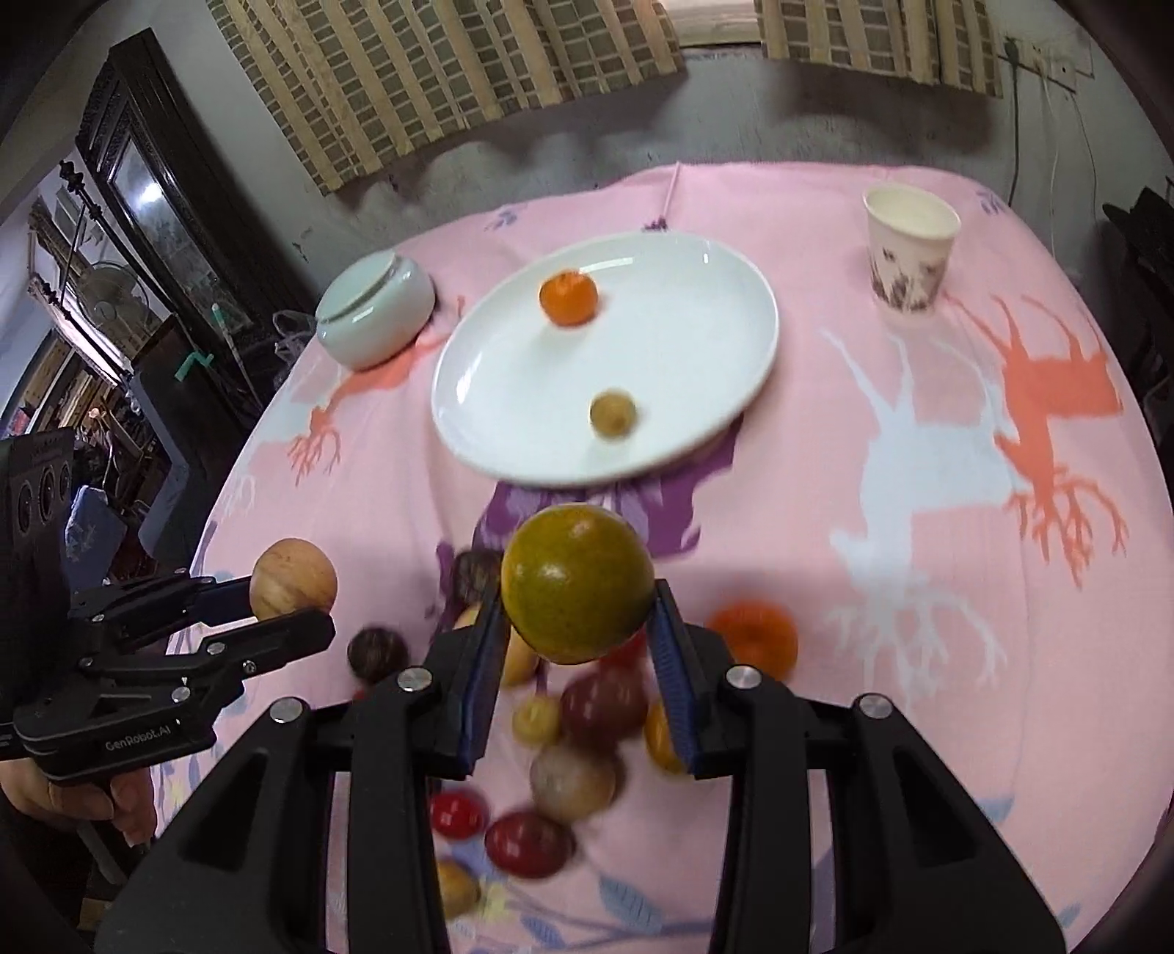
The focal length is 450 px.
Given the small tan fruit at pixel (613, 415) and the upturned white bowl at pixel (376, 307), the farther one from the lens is the upturned white bowl.
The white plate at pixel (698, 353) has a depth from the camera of 11.7 in.
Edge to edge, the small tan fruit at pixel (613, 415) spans 1.1 in.
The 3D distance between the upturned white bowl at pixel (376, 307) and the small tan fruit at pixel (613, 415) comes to 11.2 in.
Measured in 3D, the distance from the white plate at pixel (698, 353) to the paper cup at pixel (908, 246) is 6.7 in.
